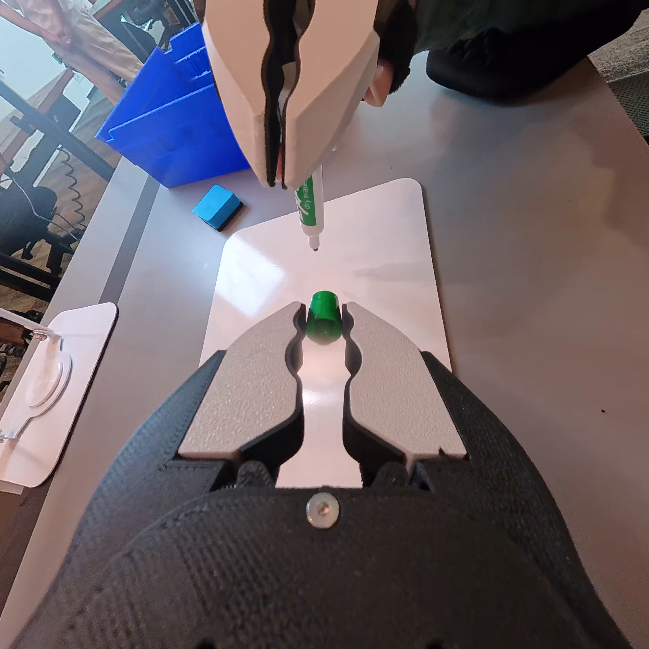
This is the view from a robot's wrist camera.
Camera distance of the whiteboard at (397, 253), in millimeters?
Approximately 237 mm.
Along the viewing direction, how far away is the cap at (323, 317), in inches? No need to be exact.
5 in or so.
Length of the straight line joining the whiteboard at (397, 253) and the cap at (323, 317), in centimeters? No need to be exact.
That's roughly 14 cm.
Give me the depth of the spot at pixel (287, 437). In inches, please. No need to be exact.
3 in, roughly.
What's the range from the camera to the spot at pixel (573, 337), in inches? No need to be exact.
Estimated at 7 in.
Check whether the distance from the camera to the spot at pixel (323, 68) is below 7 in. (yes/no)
Yes.
